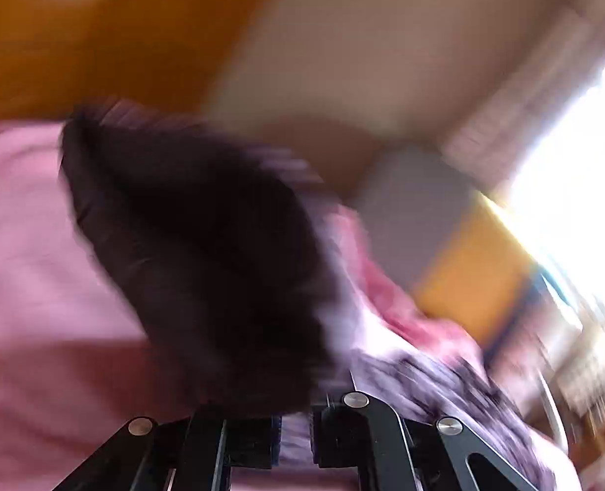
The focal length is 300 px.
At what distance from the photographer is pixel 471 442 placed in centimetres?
5.5

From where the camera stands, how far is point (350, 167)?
1.267 meters

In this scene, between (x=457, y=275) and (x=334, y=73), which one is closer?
(x=457, y=275)

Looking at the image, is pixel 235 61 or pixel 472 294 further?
pixel 235 61

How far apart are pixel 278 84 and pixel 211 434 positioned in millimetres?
1407

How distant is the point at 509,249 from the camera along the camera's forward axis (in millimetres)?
985

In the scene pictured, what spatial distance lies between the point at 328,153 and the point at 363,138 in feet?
0.542

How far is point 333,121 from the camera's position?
1230 mm

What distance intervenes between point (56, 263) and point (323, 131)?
118.6cm

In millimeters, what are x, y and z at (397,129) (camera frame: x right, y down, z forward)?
(399, -490, 1174)

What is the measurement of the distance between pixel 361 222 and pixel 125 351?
89.1 centimetres

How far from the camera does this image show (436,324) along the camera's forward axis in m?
0.971

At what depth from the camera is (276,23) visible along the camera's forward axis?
1.126m

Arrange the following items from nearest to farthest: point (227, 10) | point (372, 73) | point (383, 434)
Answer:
point (383, 434)
point (227, 10)
point (372, 73)

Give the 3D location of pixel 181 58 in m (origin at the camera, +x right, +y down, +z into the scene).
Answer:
(-0.455, -0.731, 0.947)

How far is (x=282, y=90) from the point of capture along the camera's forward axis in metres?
1.240

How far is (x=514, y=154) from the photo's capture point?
0.978 m
